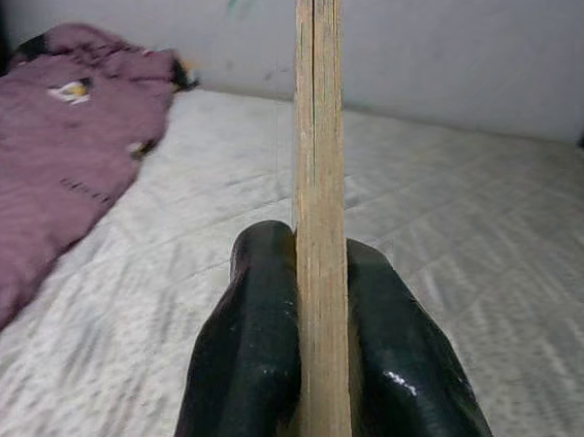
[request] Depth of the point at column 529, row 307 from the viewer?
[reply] 0.700 m
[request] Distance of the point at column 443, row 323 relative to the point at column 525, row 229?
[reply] 0.409 m
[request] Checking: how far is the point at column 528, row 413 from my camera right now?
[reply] 0.530 m
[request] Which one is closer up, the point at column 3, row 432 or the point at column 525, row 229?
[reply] the point at column 3, row 432
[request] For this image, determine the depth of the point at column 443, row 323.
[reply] 0.638 m
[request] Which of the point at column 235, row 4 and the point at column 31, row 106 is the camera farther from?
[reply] the point at column 235, row 4
